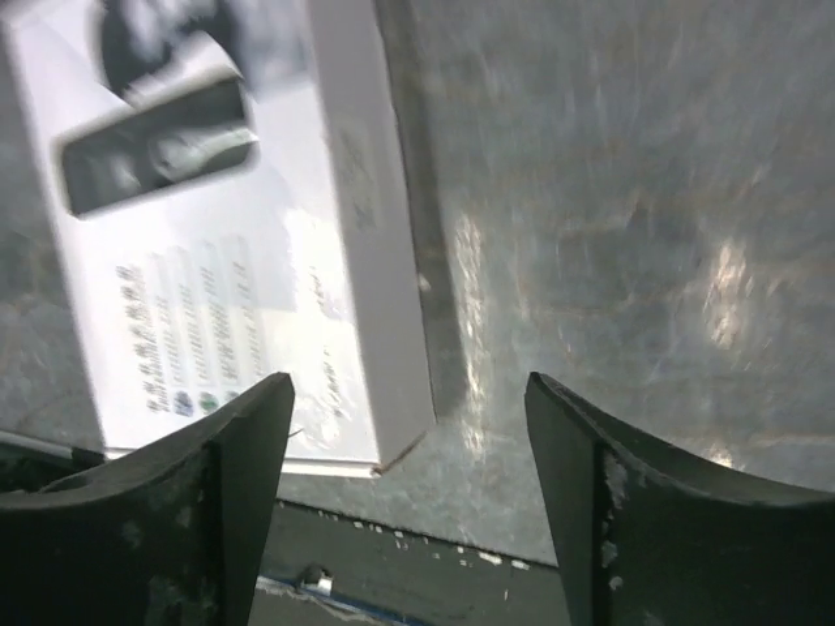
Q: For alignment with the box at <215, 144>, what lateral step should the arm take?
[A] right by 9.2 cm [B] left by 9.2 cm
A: [B]
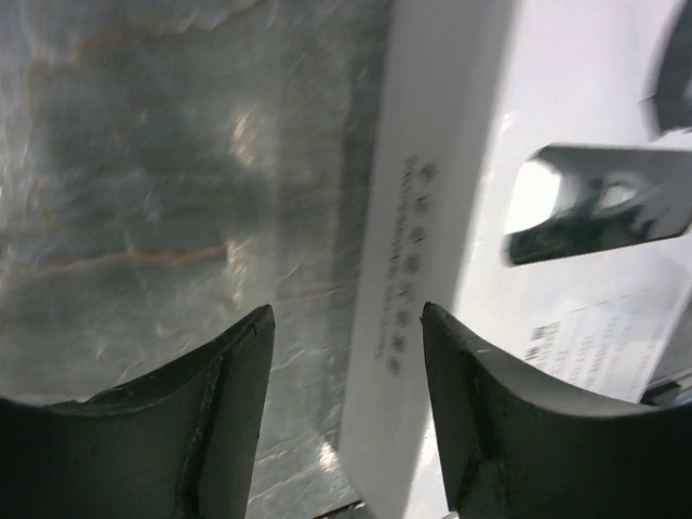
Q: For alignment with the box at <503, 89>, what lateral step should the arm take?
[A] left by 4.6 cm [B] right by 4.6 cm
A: [B]
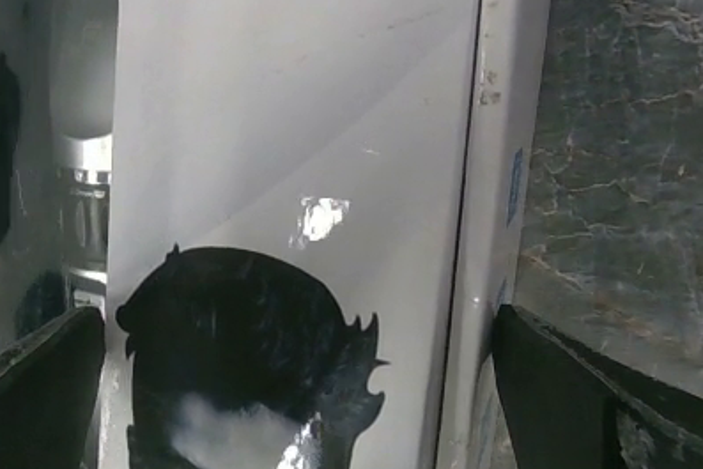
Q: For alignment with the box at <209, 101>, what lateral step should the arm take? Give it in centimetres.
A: left by 1.7 cm
